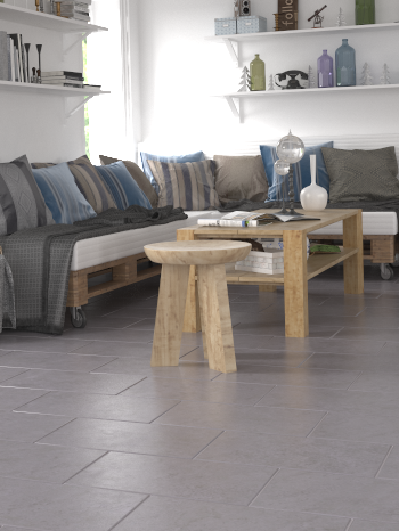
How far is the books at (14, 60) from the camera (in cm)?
563.1
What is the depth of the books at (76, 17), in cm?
640.4
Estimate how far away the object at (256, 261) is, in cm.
485.5
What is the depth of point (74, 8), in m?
6.41
